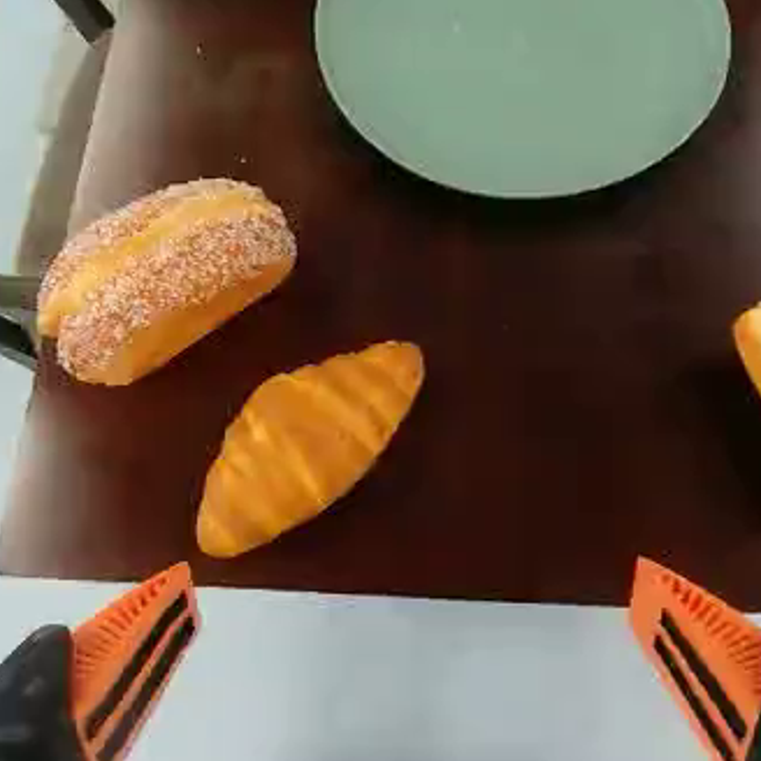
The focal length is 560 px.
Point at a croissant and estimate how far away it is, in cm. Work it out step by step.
Location: (312, 451)
Edge pixels: (198, 543), (400, 341)
Size in pixels = sqrt((400 - 198)**2 + (543 - 341)**2) = 286 px
Real size ~ 13.7 cm
Depth = focal length * real size / size in pixels = 560 * 13.7 / 286 = 26.8 cm
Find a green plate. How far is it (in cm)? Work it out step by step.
Location: (520, 38)
Edge pixels: (314, 41), (729, 41)
Size in pixels = 729 - 314 = 415 px
Real size ~ 25.3 cm
Depth = focal length * real size / size in pixels = 560 * 25.3 / 415 = 34.1 cm
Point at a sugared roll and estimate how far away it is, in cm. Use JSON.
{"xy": [168, 284], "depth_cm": 26.2}
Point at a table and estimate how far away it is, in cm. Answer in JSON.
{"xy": [520, 397], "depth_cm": 30.1}
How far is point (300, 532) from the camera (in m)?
0.286
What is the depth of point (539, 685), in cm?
94.9
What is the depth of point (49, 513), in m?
0.291
